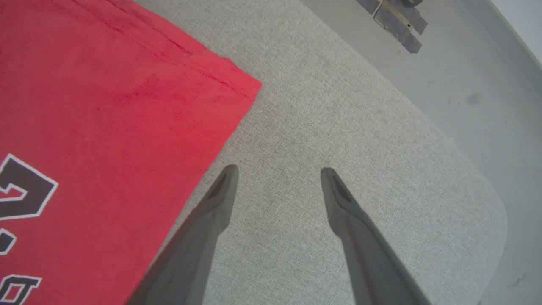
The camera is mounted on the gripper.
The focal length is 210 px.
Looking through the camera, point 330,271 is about 8 inches away.
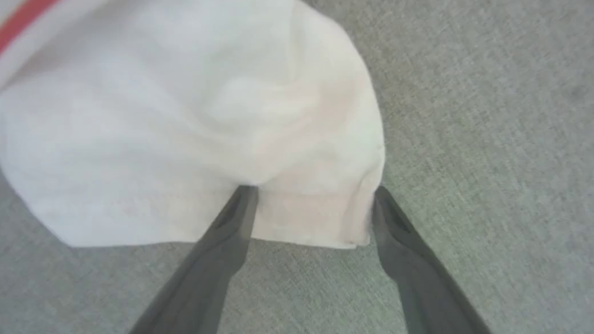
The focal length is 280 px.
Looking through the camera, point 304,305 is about 4 inches away.
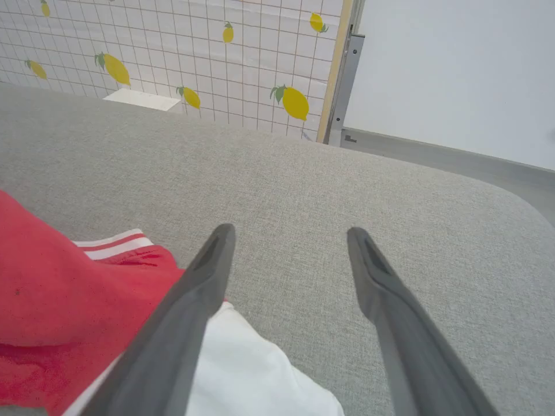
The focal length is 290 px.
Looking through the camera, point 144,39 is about 32 inches away.
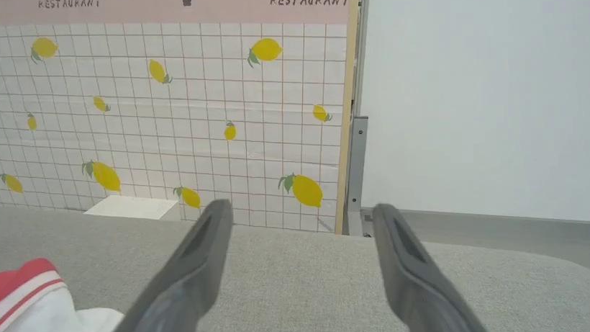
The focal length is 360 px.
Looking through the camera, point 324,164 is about 36 inches away.
